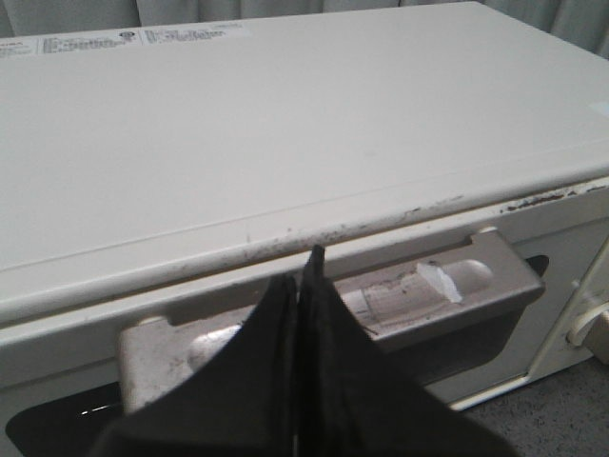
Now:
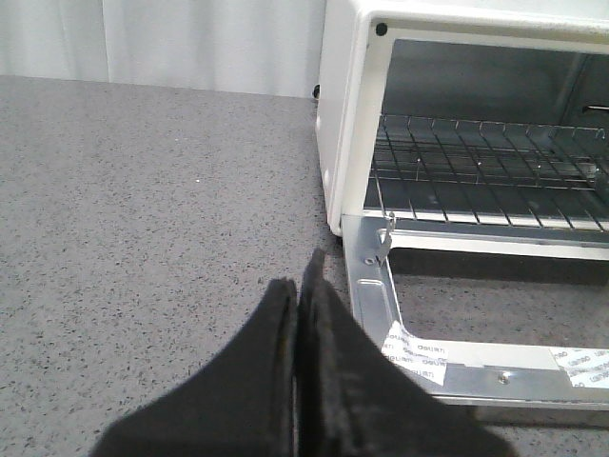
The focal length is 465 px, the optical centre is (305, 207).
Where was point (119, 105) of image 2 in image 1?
out of view
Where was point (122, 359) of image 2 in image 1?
out of view
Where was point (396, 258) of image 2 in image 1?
out of view
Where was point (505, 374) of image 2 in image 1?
out of view
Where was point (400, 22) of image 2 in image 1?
out of view
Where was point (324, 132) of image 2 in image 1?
out of view
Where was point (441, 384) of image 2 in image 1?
out of view
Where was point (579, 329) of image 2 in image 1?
out of view
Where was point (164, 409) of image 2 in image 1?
on the gripper
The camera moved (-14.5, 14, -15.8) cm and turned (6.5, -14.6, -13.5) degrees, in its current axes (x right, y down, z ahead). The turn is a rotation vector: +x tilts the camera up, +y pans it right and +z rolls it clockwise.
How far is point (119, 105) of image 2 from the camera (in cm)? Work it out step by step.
Match in image 1: out of view, so can't triangulate
Estimated depth: about 64.5 cm
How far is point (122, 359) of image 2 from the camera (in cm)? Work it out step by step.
Match in image 1: out of view, so can't triangulate
Estimated depth: about 30.1 cm
